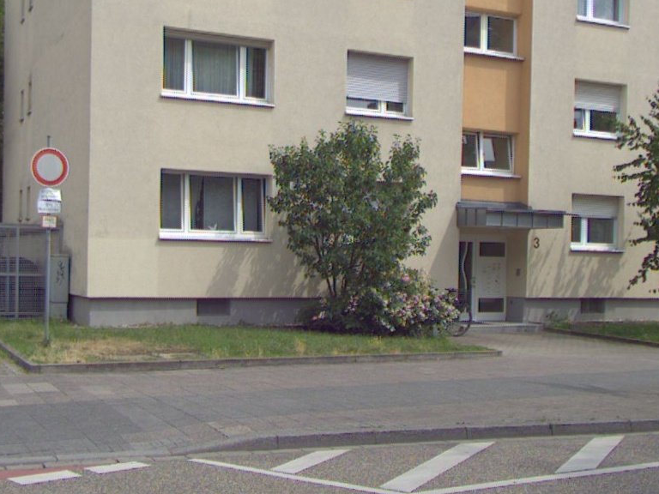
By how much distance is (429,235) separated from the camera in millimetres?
20016

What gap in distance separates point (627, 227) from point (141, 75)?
43.9 feet

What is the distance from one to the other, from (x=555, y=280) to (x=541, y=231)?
1.29 metres

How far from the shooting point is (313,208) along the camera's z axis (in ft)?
52.6

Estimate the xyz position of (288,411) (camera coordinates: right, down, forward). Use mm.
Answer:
(-419, 1563, 8360)

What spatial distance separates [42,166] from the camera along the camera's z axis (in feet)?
43.5

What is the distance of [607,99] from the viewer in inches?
903

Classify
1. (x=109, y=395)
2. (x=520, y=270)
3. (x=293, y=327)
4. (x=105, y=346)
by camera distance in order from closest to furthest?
(x=109, y=395) → (x=105, y=346) → (x=293, y=327) → (x=520, y=270)

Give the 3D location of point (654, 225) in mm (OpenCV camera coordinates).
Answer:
(7227, -445, 20222)

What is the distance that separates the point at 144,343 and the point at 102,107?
216 inches

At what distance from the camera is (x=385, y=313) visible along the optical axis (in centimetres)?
1612

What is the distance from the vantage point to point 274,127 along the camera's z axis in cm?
1802

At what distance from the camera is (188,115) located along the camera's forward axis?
1706cm

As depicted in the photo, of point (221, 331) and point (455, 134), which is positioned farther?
point (455, 134)

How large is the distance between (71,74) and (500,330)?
10.4 metres

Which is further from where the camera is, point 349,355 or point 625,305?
point 625,305

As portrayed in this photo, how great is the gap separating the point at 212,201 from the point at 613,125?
1118cm

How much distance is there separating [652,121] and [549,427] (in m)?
12.3

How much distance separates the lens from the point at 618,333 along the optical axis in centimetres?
1904

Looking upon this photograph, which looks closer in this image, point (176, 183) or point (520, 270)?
point (176, 183)

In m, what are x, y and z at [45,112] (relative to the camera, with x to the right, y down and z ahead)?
(-6.81, -3.10, 19.64)

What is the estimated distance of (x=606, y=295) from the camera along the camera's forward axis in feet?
75.0

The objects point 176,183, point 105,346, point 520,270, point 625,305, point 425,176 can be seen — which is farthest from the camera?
point 625,305
